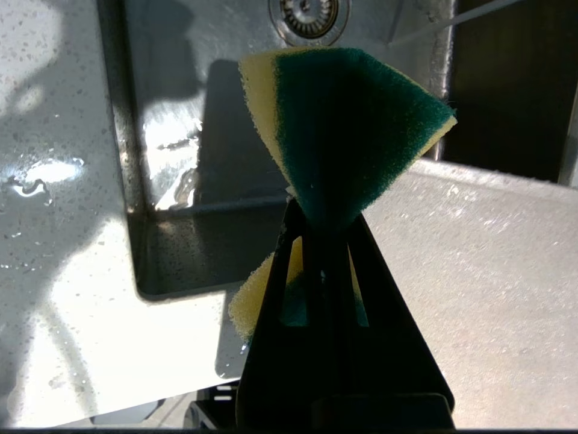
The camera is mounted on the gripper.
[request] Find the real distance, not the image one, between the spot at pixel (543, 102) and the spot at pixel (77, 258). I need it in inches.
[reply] They're about 22.1 inches apart.
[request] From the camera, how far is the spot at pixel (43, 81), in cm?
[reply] About 26.6 centimetres from the camera.
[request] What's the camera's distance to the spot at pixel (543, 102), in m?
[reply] 0.504 metres from the camera.
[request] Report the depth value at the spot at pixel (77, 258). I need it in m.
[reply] 0.301 metres.
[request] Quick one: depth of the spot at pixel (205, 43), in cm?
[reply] Somewhere near 51.1 centimetres.
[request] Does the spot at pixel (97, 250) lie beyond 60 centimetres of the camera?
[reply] No
